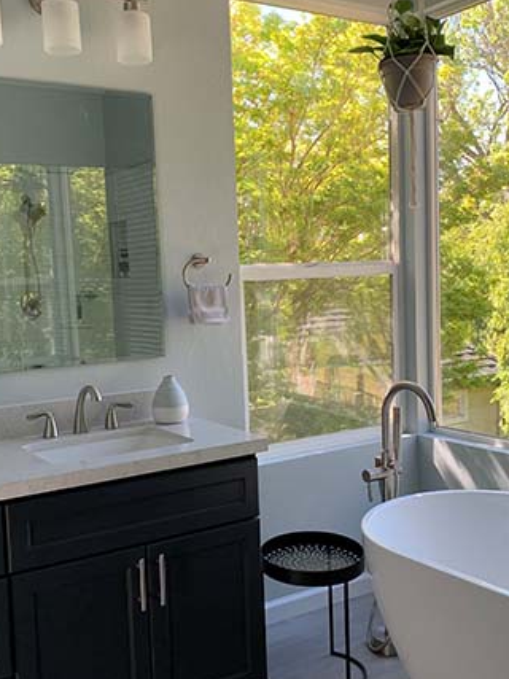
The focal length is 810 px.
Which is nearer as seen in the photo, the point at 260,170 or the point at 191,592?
the point at 191,592

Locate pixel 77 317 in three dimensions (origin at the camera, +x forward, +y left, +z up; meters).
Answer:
(2.80, 0.60, 0.08)

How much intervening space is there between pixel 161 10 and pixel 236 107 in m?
0.45

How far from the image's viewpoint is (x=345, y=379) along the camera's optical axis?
3547 mm

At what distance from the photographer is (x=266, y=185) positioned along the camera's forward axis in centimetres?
326

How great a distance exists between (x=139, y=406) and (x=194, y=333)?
0.35m

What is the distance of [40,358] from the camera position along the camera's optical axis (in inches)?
107

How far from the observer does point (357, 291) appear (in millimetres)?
3564

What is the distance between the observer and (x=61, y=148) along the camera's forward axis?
9.03 ft

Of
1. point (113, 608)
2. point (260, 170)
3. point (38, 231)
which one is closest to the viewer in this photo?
point (113, 608)

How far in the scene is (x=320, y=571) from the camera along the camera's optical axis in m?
2.62

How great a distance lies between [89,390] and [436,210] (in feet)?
5.84

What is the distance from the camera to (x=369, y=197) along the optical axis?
3.58 meters

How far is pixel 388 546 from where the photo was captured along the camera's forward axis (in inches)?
96.2

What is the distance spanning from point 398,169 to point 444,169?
0.21 m

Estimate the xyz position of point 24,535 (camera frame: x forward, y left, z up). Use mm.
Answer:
(2139, 603, -514)

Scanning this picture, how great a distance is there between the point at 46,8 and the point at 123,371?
120 cm

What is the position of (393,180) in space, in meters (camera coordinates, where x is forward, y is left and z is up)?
(3.65, -0.62, 0.71)

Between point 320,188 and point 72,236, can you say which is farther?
point 320,188

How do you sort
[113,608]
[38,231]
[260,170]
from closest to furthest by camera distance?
[113,608]
[38,231]
[260,170]

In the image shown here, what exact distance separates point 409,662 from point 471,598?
40cm

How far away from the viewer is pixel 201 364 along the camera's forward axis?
10.0 ft
